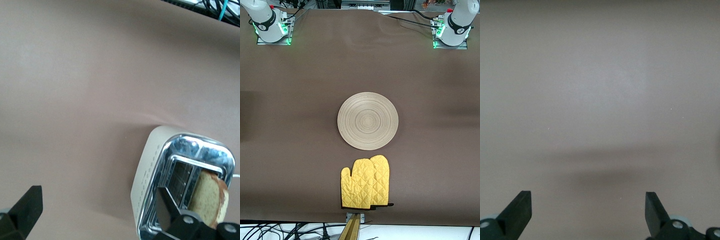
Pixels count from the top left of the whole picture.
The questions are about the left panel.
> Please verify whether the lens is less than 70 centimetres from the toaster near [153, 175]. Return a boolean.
True
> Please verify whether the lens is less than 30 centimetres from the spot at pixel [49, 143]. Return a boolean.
False
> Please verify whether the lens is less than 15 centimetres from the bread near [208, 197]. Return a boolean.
False
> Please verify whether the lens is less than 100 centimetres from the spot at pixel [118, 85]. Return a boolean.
True
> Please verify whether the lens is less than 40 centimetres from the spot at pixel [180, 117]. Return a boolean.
False
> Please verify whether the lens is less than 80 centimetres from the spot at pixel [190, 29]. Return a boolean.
True
